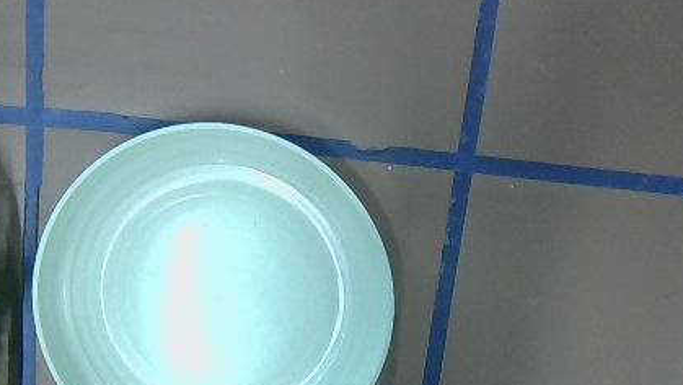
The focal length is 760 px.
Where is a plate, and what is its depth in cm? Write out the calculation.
Location: (212, 276)
Edge pixels: (33, 299), (393, 299)
Size in the image = 393 − 33 = 360 px
Physical size ≈ 19.7 cm
Distance from the camera = focal length × physical size / size in the image = 760 × 19.7 / 360 = 41.6 cm
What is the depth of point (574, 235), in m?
0.43
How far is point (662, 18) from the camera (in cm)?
40.0
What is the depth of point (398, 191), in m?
0.42
